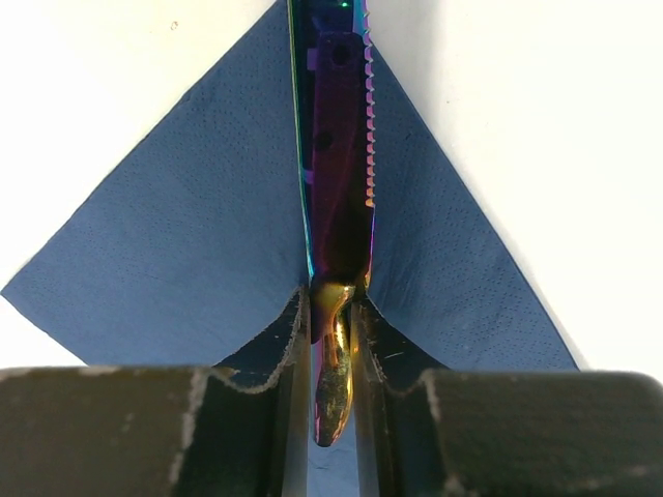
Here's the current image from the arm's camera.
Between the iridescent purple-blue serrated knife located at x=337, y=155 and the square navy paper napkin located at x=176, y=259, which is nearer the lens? Of the square navy paper napkin located at x=176, y=259 and the iridescent purple-blue serrated knife located at x=337, y=155, the shallower in depth is the iridescent purple-blue serrated knife.
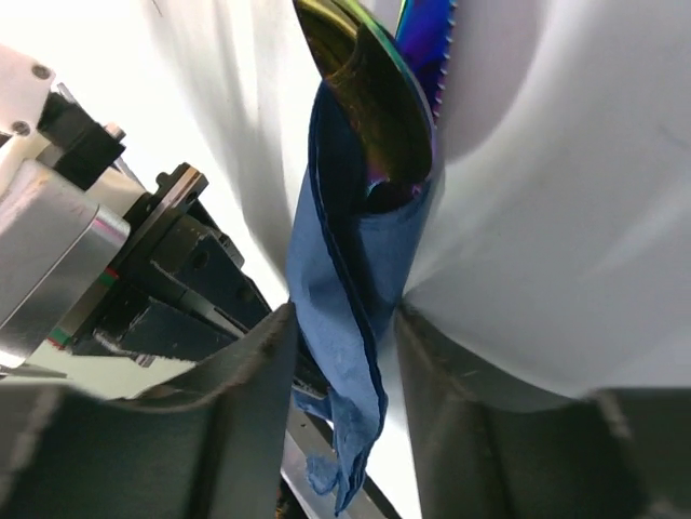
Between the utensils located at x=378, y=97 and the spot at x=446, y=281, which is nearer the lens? Of the spot at x=446, y=281 and the utensils located at x=378, y=97, the shallower in depth is the utensils located at x=378, y=97.
